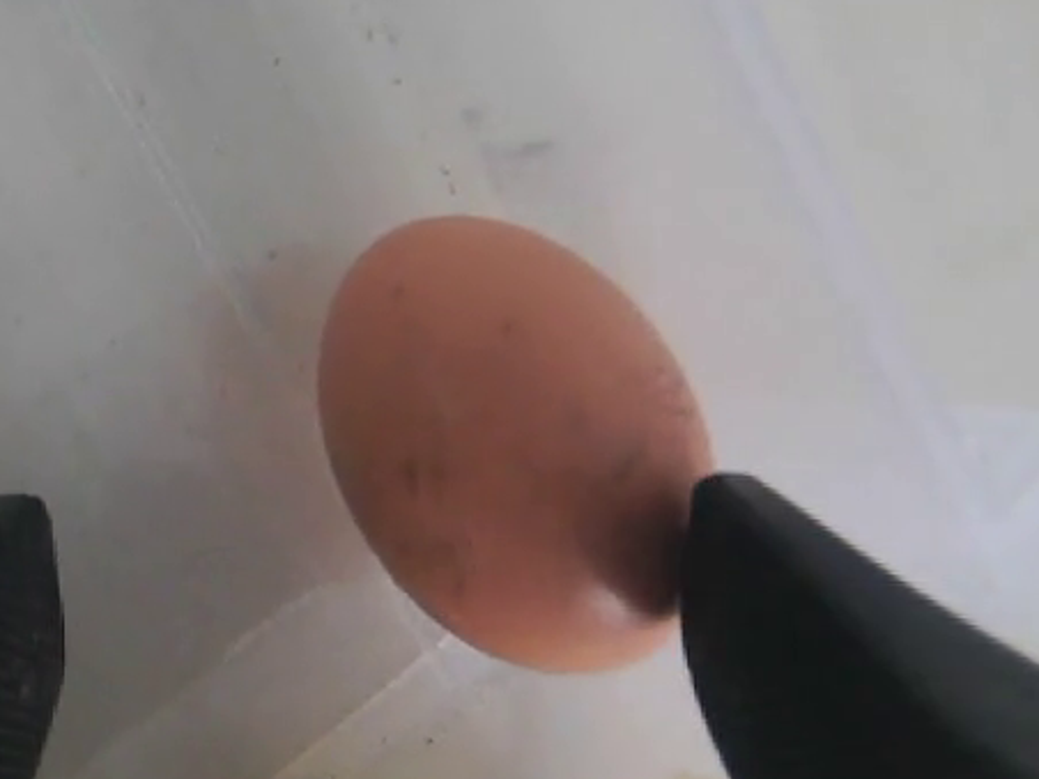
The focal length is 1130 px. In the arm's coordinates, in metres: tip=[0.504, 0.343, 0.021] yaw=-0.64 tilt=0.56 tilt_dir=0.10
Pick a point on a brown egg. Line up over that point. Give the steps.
Brown egg: at (513, 430)
Going straight down, the gripper lands at: (232, 497)
Gap right in the image ≈ 0.014 m
Gap up in the image ≈ 0.015 m
Image right, in the arm's axes = (cos(yaw), sin(yaw)) = (cos(-0.64), sin(-0.64)) = (0.802, -0.597)
Image up, in the arm's axes = (-sin(yaw), cos(yaw)) = (0.597, 0.802)
Move = gap right × image right + gap up × image up = 0.014 × (0.802, -0.597) + 0.015 × (0.597, 0.802) = (0.020, 0.004) m
Goal = tip + move = (0.504, 0.343) + (0.020, 0.004) = (0.524, 0.347) m
Length of the move = √(0.020² + 0.004²) = 0.02040 m
Lined up before the move (within 0.02 m)? 0.02040 ≥ 0.02, so no
